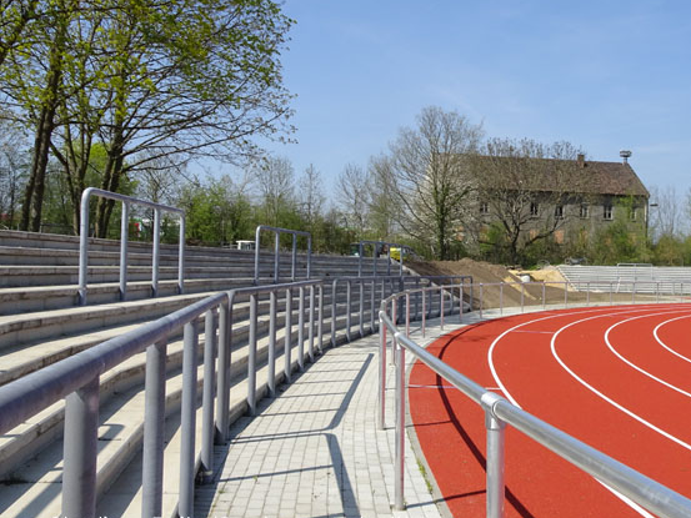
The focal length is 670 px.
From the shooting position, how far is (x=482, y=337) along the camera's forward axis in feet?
51.0

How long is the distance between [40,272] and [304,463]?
13.8ft

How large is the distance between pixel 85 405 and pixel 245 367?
238 inches

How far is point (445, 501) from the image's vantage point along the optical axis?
4568 mm

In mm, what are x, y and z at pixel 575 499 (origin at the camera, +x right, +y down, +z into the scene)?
(1698, 1785, 4787)

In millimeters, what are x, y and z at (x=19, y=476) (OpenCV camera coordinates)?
(-1657, 1116, 3646)

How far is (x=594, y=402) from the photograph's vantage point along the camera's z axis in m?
8.40

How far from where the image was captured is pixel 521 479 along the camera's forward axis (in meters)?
5.20

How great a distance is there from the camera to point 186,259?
518 inches

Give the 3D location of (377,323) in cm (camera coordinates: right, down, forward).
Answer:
(78, 152, 1569)

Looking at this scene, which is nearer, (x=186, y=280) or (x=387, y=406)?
(x=387, y=406)

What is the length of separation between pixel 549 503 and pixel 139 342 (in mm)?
3434

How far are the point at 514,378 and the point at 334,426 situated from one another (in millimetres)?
4817

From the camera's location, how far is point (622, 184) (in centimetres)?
6804

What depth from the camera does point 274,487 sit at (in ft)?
14.6

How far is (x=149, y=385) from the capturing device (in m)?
2.95

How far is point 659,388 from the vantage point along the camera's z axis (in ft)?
30.9

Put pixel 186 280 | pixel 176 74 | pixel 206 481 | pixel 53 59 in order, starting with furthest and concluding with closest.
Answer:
pixel 176 74
pixel 53 59
pixel 186 280
pixel 206 481

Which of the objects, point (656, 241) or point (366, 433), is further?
point (656, 241)

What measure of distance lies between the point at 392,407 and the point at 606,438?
2.24 metres

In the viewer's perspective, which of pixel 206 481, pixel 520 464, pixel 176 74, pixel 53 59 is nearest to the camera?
pixel 206 481

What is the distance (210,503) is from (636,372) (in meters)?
8.84
